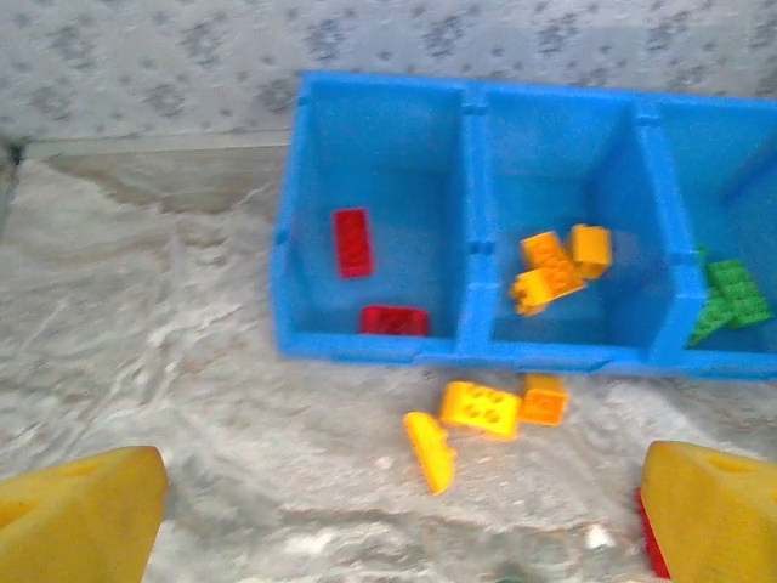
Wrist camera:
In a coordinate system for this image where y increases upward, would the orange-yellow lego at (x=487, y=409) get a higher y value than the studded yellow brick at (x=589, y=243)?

no

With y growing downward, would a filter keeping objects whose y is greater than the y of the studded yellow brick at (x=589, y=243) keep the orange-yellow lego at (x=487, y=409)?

yes

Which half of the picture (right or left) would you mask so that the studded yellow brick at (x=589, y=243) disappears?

right

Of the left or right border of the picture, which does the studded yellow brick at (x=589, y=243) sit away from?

left

